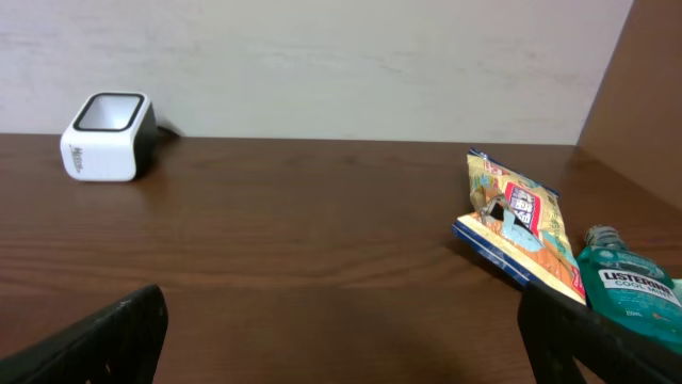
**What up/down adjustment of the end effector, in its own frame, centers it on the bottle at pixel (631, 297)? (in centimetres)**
12.2 down

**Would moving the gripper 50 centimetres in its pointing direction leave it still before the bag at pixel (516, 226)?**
No.

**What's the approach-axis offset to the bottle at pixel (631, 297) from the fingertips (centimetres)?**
14.6

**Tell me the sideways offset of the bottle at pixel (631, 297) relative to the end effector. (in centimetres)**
23.6 to the right

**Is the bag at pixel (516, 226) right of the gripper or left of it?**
right

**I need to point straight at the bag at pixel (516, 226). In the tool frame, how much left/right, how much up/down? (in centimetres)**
16.1 to the right / 8.9 down

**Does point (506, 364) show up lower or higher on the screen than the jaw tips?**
Lower.

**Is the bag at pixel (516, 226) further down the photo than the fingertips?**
No.

